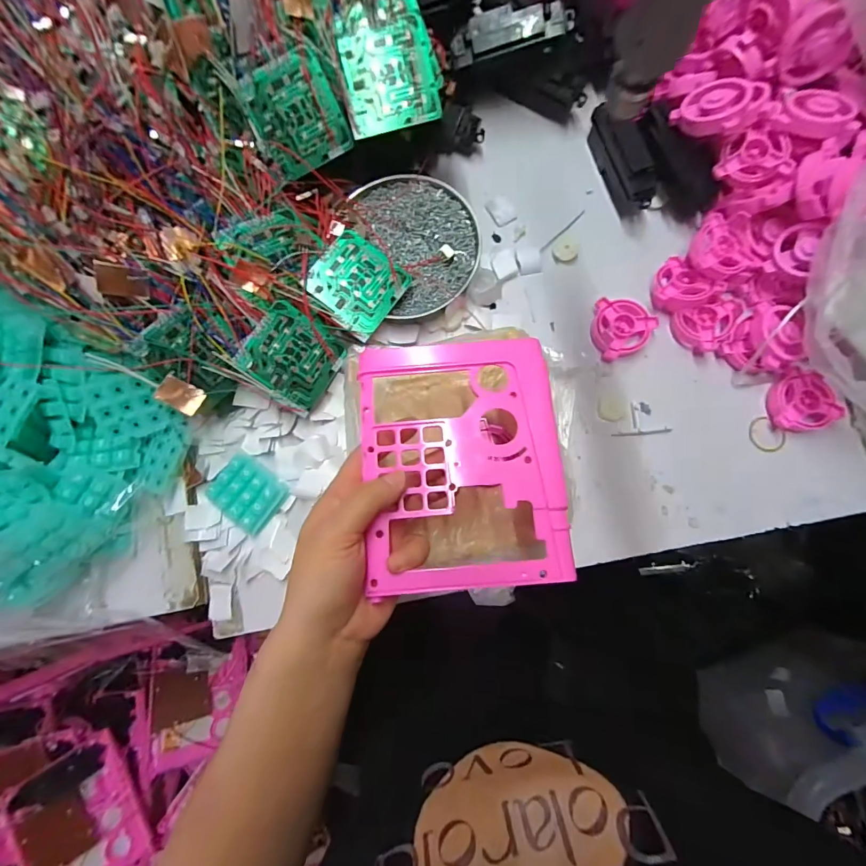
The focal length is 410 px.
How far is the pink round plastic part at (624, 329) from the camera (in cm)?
36.4
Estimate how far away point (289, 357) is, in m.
0.344
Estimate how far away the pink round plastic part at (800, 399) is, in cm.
34.6
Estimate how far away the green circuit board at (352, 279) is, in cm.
35.2
